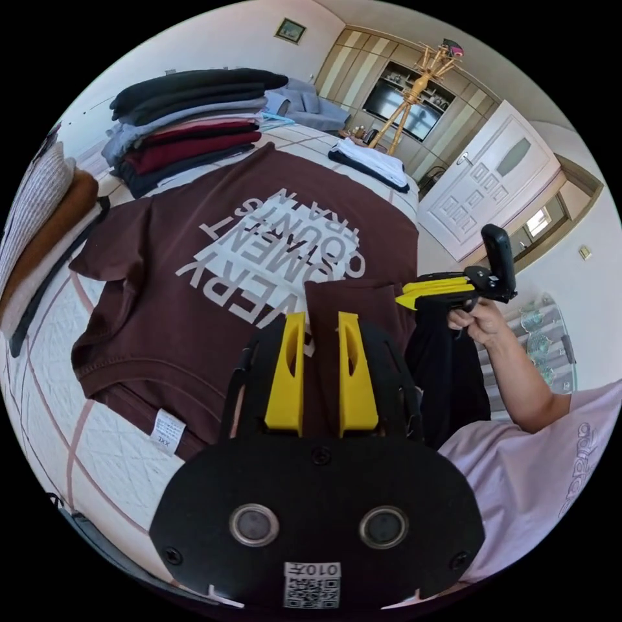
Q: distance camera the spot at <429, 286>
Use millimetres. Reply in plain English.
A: Close to 248 mm.
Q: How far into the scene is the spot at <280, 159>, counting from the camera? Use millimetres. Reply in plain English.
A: Somewhere near 363 mm.
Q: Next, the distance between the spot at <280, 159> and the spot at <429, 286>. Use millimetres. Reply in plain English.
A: I'd say 463 mm.
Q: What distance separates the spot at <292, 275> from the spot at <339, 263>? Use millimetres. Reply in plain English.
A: 79 mm or so.
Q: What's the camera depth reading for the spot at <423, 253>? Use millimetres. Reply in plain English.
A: Somewhere near 1671 mm.
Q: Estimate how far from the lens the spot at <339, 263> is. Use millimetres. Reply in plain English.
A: I'd say 262 mm.
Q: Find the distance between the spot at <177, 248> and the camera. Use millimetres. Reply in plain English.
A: Its depth is about 186 mm.
